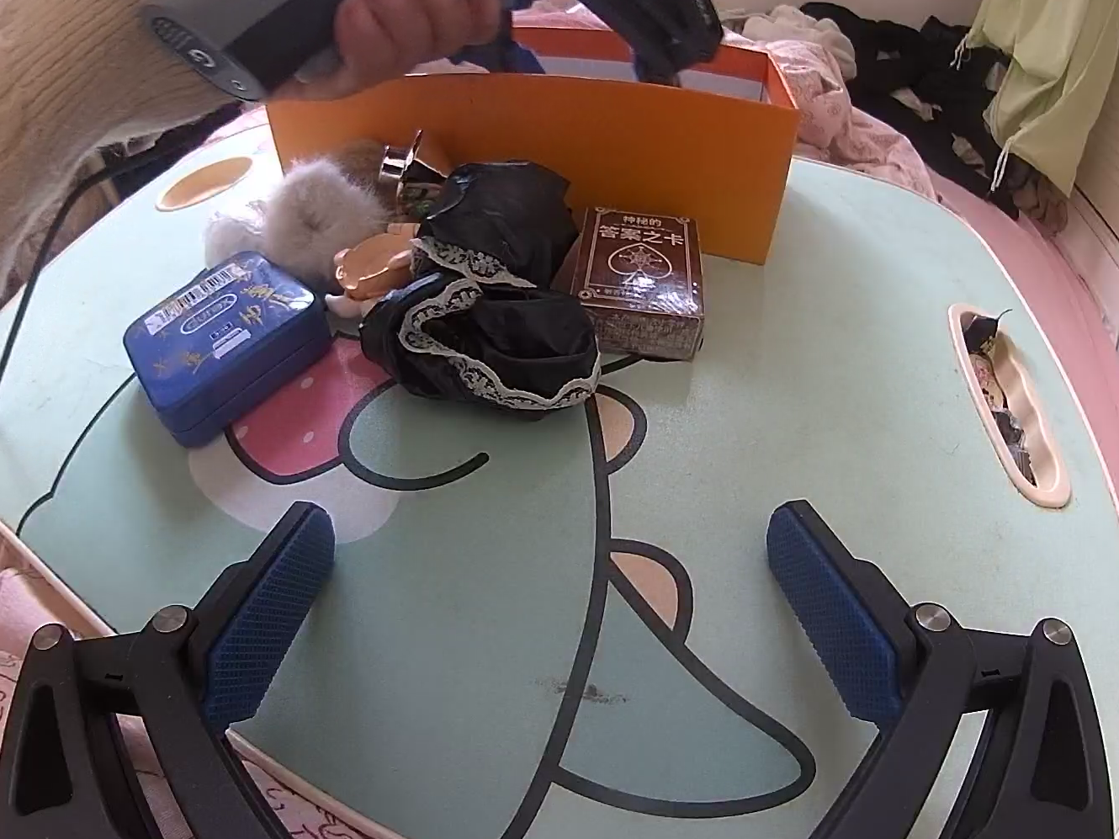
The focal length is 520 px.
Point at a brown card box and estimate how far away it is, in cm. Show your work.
Position in the image: (636, 274)
Endpoints: (574, 276), (702, 290)
Apparent size = sqrt((702 - 574)^2 + (290 - 276)^2) = 129 px
True size: about 4.2 cm
Distance from the camera = focal length * true size / apparent size = 520 * 4.2 / 129 = 16.9 cm
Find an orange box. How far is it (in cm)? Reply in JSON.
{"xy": [702, 156], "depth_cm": 18.1}
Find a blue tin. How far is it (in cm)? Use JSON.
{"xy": [244, 327], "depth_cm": 14.7}
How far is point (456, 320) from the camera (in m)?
0.144
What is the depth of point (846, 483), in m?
0.129
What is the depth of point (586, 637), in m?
0.105
